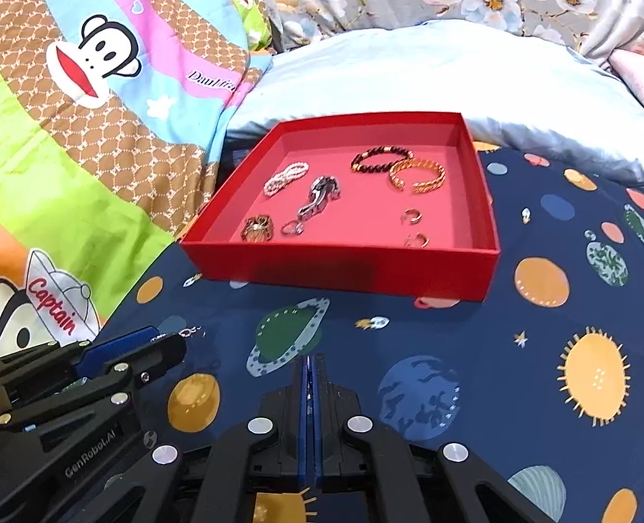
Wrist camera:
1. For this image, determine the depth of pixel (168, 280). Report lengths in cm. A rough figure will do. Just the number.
28
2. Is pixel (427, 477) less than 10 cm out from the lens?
yes
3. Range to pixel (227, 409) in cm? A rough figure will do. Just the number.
18
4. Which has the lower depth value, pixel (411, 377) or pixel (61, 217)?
pixel (411, 377)
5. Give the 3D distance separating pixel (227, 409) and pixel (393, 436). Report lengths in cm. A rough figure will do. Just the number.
15
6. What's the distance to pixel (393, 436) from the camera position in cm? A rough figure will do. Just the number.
7
